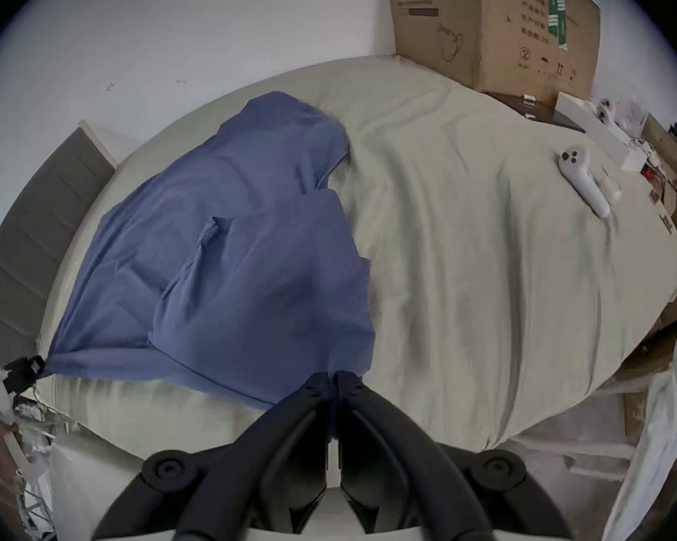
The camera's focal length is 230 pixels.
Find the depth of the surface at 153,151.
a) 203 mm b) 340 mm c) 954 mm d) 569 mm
d
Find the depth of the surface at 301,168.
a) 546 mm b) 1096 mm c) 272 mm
c
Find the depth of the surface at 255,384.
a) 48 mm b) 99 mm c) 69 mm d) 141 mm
d
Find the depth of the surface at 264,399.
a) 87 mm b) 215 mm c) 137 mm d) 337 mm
c
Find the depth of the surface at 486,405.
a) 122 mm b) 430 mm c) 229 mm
a
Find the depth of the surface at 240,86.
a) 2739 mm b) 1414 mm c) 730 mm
c
